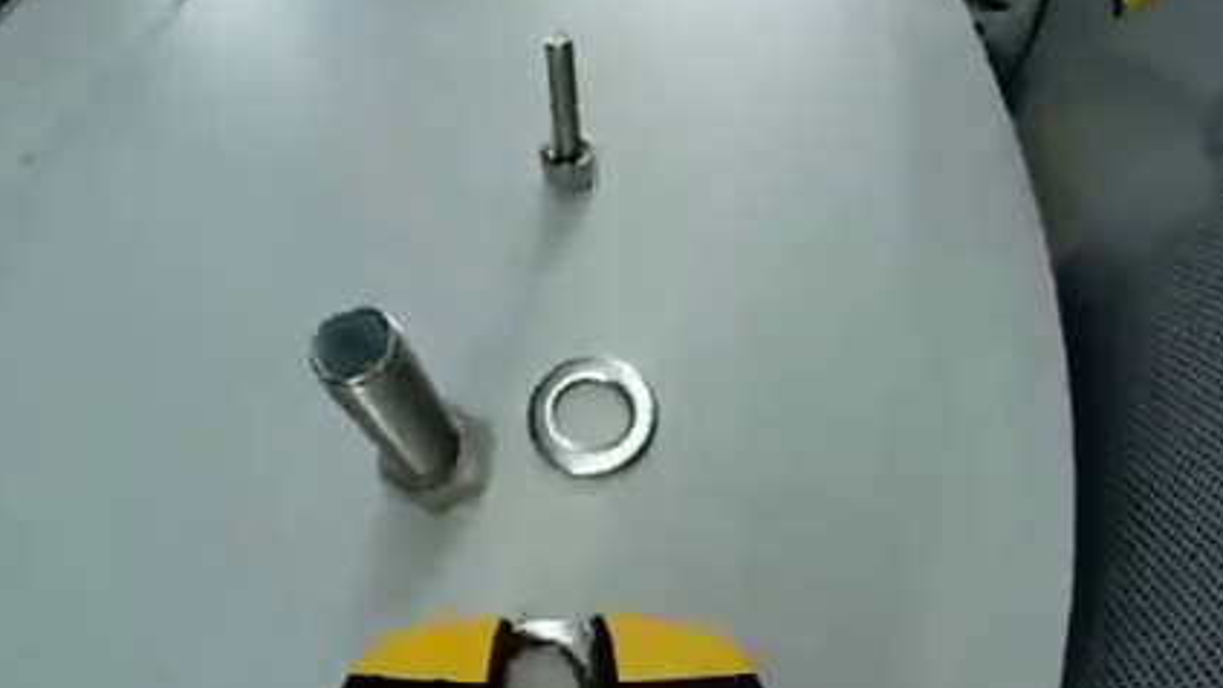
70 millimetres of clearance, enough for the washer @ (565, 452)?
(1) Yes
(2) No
1
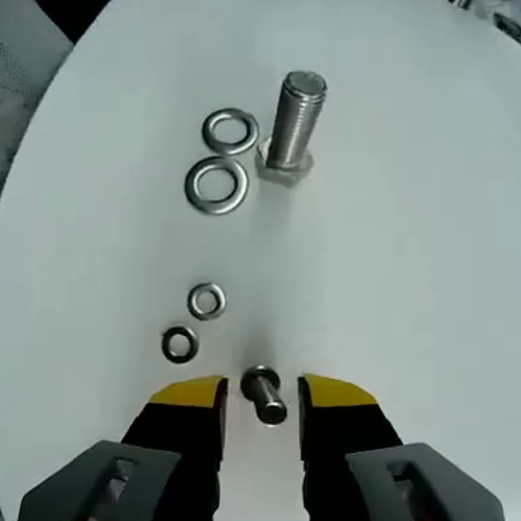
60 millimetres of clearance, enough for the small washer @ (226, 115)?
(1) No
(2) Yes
2
